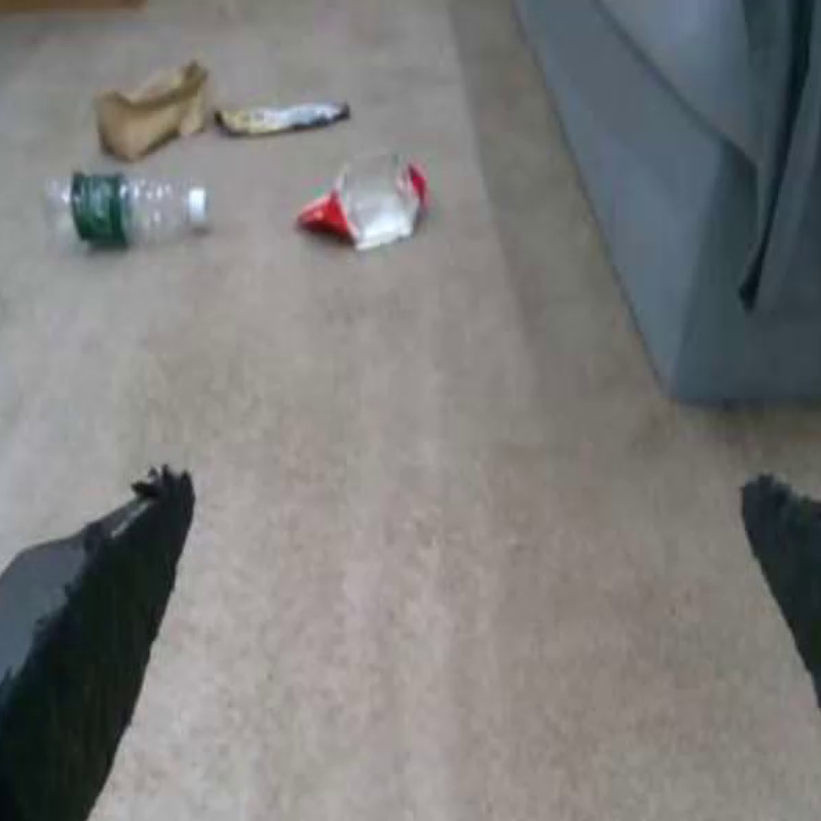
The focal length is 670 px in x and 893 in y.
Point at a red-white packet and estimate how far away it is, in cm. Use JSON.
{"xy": [368, 206], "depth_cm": 78.1}
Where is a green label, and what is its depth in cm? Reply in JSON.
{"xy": [123, 212], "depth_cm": 77.2}
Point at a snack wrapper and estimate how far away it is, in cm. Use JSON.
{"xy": [284, 116], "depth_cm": 101.9}
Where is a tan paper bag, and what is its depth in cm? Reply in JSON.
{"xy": [151, 111], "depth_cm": 97.3}
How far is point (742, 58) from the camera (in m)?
0.41
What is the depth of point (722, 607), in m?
0.46
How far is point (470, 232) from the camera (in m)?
0.80
